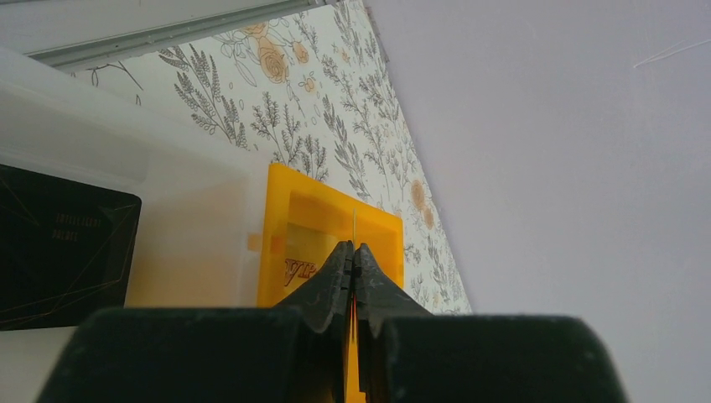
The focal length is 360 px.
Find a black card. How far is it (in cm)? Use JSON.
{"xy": [59, 243], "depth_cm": 13.0}
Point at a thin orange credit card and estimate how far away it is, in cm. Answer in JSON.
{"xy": [355, 225], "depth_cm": 21.1}
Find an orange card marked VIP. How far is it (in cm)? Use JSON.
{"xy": [295, 269], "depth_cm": 20.9}
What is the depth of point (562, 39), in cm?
34.6
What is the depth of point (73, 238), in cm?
13.4
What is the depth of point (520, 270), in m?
0.511
